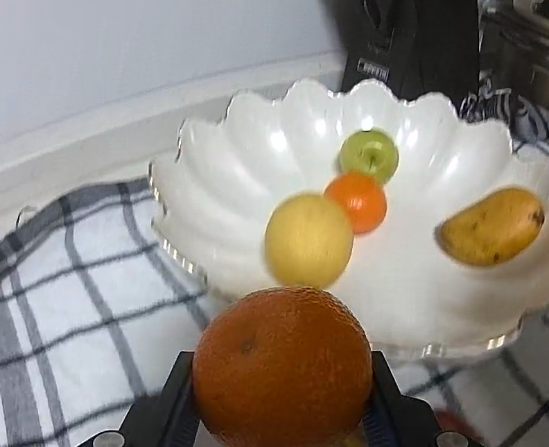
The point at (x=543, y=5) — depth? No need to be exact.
39 centimeters
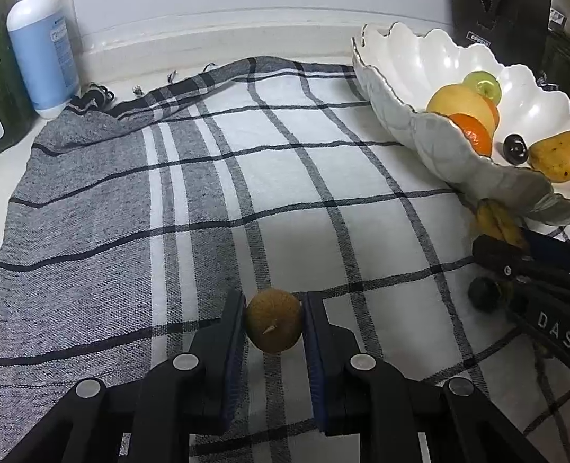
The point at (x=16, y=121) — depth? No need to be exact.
23 centimeters
